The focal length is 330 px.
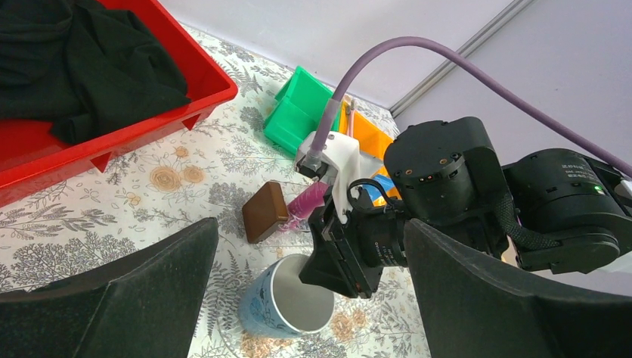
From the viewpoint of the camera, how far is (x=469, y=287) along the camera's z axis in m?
0.088

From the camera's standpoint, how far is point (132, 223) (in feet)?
1.214

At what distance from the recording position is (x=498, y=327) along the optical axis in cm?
7.4

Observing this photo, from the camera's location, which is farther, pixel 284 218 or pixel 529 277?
pixel 284 218

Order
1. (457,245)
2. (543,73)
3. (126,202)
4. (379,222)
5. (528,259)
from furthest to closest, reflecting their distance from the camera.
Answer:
(543,73) → (126,202) → (379,222) → (528,259) → (457,245)

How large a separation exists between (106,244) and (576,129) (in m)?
0.950

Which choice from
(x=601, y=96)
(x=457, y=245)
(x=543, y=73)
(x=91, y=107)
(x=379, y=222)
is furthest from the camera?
(x=543, y=73)

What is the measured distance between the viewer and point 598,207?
0.661 ft

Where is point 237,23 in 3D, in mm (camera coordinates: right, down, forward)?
(-168, -330, 691)

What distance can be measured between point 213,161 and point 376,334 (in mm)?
371

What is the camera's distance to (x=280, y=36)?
748 millimetres

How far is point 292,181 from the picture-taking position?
0.585 meters

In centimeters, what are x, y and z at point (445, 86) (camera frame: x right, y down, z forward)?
(40.1, -28.5, 100.3)

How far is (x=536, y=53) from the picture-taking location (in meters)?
0.832

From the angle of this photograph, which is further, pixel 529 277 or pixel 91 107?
pixel 91 107

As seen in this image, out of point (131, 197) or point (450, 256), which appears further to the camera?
point (131, 197)

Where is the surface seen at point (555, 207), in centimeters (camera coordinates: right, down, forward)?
(15.7, 1.8, 21.1)

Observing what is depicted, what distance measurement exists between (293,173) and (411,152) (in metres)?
0.393

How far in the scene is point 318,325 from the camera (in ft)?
1.130

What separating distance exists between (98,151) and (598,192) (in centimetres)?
41.0

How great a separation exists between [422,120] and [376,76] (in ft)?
0.722

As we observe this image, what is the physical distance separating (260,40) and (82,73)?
44.3 cm

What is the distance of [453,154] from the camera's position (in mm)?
200
